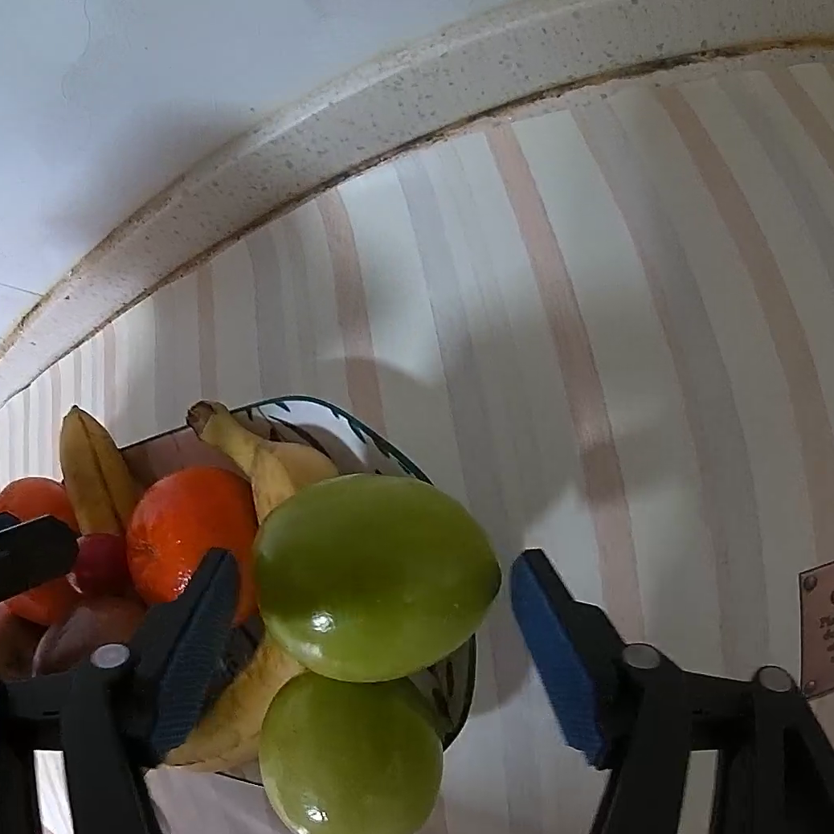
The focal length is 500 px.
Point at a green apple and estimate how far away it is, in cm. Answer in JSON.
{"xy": [378, 573], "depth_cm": 10.1}
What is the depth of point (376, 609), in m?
0.100
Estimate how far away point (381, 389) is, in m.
0.193
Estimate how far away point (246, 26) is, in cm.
13.4
